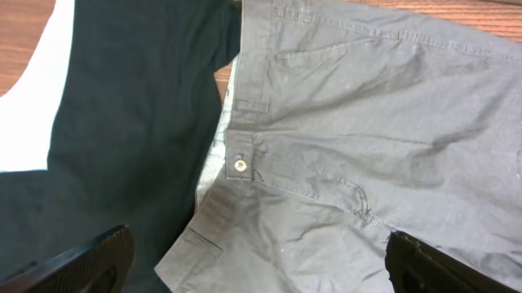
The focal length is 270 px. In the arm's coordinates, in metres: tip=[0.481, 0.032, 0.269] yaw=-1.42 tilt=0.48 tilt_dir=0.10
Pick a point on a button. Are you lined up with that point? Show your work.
Button: at (240, 165)
Going straight down, the gripper lands at: (255, 176)
Offset right in the picture ≈ -0.022 m
Offset up in the picture ≈ 0.015 m
Picture right, in the arm's axes = (cos(yaw), sin(yaw)) = (cos(-1.42), sin(-1.42)) = (0.150, -0.989)
Picture up, in the arm's axes = (-sin(yaw), cos(yaw)) = (0.989, 0.150)
Move = offset right · picture right + offset up · picture up = -0.022 · (0.150, -0.989) + 0.015 · (0.989, 0.150) = (0.012, 0.024) m
Target = tip + move = (0.481, 0.032) + (0.012, 0.024) = (0.493, 0.056) m
Distance to move = √(0.012² + 0.024²) = 0.027 m
Lined up (within 0.02 m)? 0.027 ≥ 0.02, so no
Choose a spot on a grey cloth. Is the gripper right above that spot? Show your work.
Grey cloth: at (372, 130)
Going straight down, the gripper lands at: (255, 176)
Offset right in the picture ≈ 0.165 m
Offset up in the picture ≈ 0.067 m
Picture right, in the arm's axes = (cos(yaw), sin(yaw)) = (cos(-1.42), sin(-1.42)) = (0.150, -0.989)
Picture up, in the arm's axes = (-sin(yaw), cos(yaw)) = (0.989, 0.150)
Move = offset right · picture right + offset up · picture up = 0.165 · (0.150, -0.989) + 0.067 · (0.989, 0.150) = (0.091, -0.153) m
Target = tip + move = (0.481, 0.032) + (0.091, -0.153) = (0.572, -0.121) m
Distance to move = √(0.091² + (-0.153)²) = 0.178 m
Lined up (within 0.02 m)? 0.178 ≥ 0.02, so no
